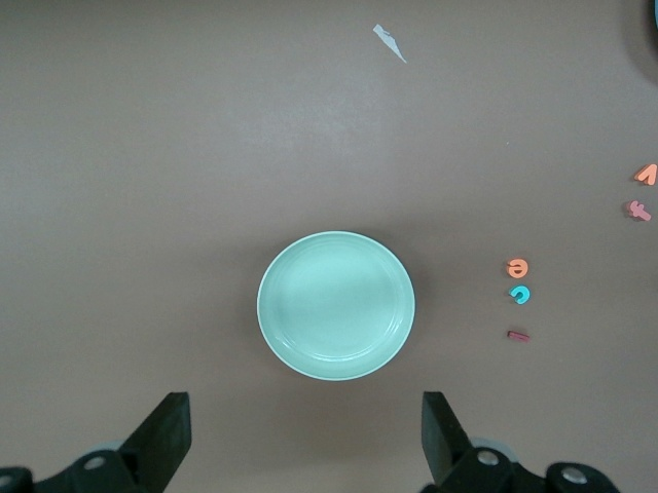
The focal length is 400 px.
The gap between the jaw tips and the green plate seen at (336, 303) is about thirty-six centimetres.
